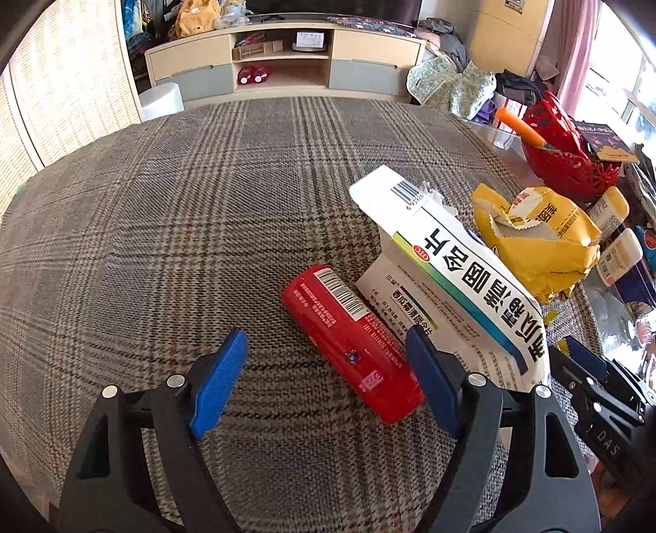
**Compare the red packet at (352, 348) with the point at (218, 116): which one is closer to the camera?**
The red packet at (352, 348).

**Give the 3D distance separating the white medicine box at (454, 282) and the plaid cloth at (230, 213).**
16.3 cm.

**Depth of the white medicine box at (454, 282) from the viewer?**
10.6 cm.

